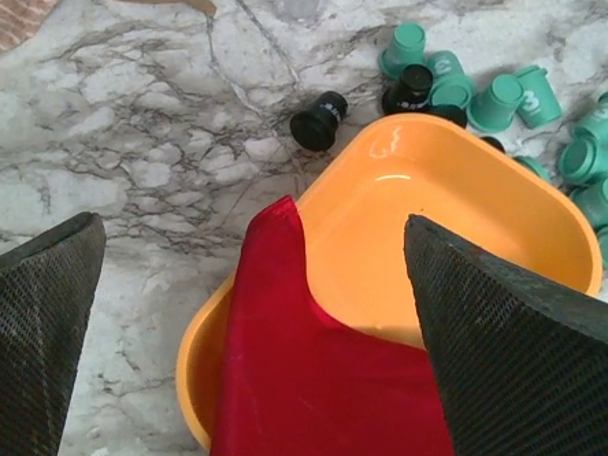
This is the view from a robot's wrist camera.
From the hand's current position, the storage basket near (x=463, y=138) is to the right.
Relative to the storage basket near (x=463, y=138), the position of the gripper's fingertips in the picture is lower.
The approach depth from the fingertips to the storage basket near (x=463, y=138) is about 5.9 in.
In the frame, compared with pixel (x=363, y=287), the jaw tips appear higher.
